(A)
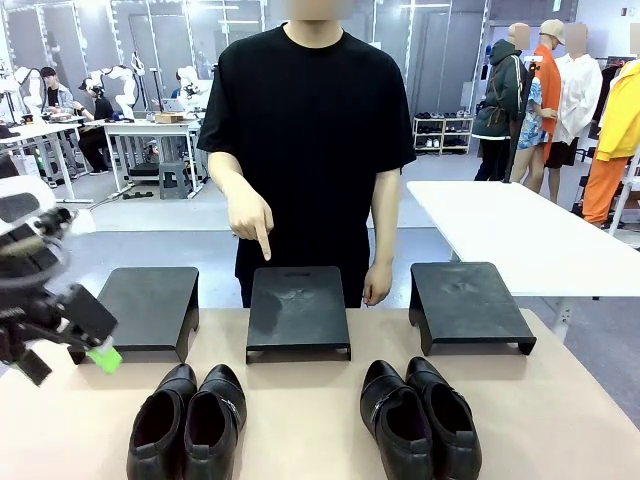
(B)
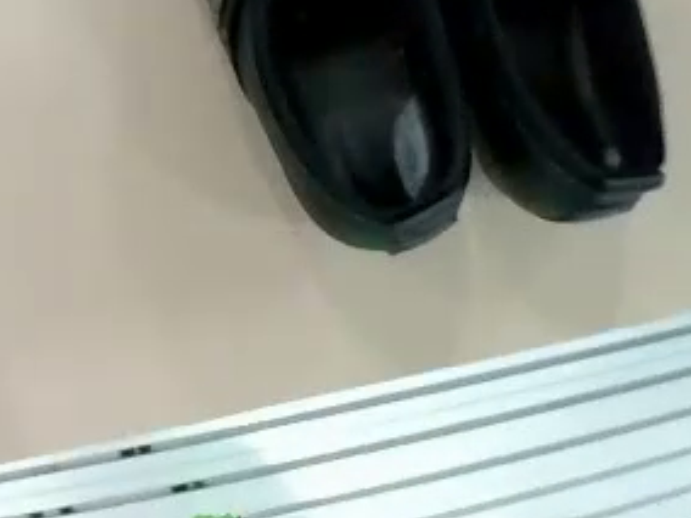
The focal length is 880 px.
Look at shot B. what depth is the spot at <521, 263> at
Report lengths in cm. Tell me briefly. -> The depth of the spot at <521, 263> is 39.9 cm.
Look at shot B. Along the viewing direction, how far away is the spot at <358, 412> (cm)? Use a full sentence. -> The camera is separated from the spot at <358, 412> by 53.8 cm.
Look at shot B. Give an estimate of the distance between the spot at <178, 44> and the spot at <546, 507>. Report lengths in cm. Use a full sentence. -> The direct distance between the spot at <178, 44> and the spot at <546, 507> works out to 38.0 cm.
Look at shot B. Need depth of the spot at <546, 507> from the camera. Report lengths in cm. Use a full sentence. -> The camera is separated from the spot at <546, 507> by 56.2 cm.
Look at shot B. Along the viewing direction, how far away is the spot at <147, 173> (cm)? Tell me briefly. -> The depth of the spot at <147, 173> is 37.6 cm.
